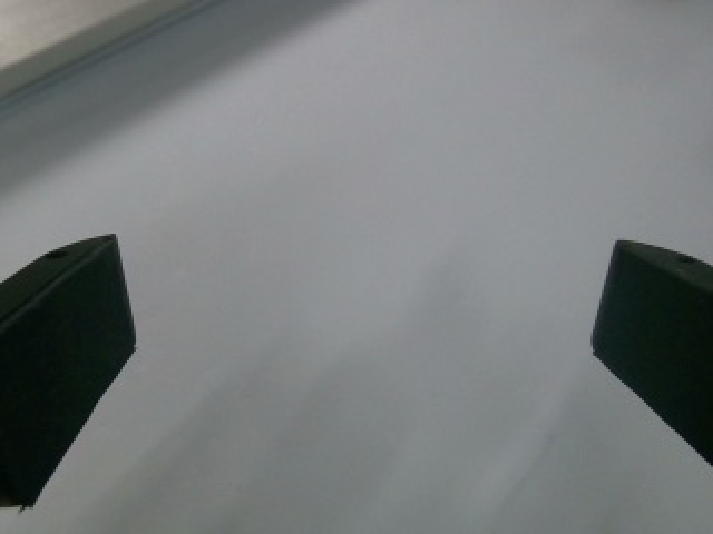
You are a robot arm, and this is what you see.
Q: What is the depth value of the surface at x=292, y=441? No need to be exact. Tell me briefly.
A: The surface at x=292, y=441 is at a depth of 0.12 meters.
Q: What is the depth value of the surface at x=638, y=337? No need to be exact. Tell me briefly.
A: The surface at x=638, y=337 is at a depth of 0.09 meters.
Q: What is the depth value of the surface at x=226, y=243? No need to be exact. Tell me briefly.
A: The surface at x=226, y=243 is at a depth of 0.15 meters.
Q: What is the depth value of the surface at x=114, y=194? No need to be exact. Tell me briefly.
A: The surface at x=114, y=194 is at a depth of 0.16 meters.
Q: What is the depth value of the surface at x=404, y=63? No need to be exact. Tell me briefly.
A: The surface at x=404, y=63 is at a depth of 0.21 meters.
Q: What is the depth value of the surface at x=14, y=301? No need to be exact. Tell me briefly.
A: The surface at x=14, y=301 is at a depth of 0.06 meters.
